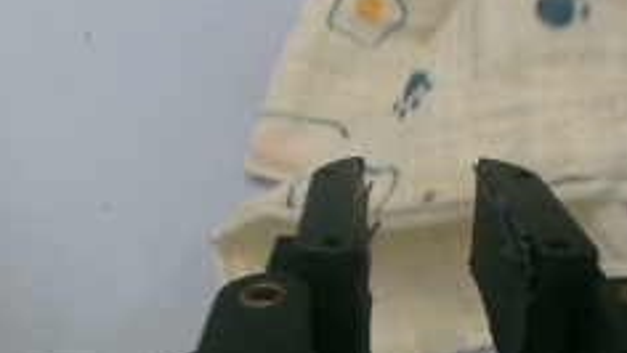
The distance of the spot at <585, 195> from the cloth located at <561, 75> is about 3.9 centimetres.
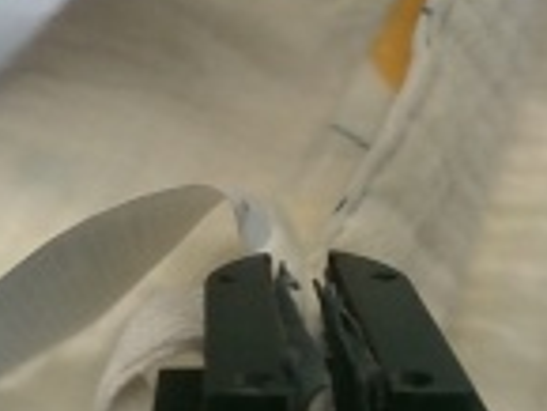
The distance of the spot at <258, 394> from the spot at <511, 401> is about 5.8 centimetres.
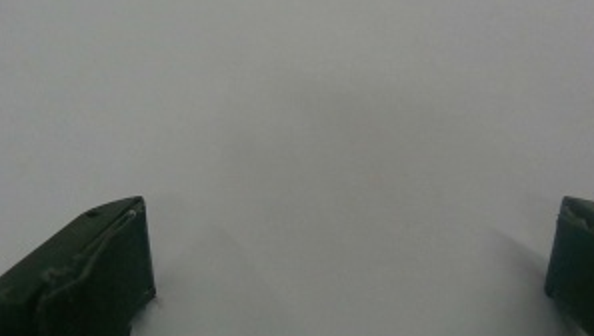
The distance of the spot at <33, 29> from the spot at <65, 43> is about 1.5 centimetres.
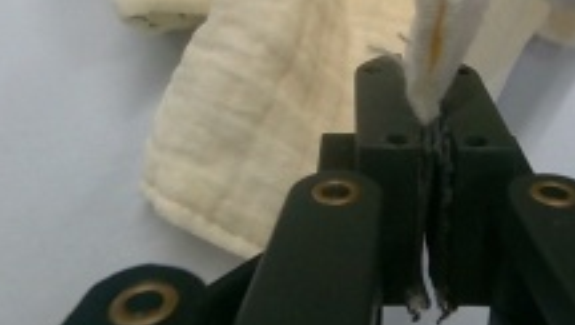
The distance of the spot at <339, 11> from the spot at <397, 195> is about 8.4 centimetres.
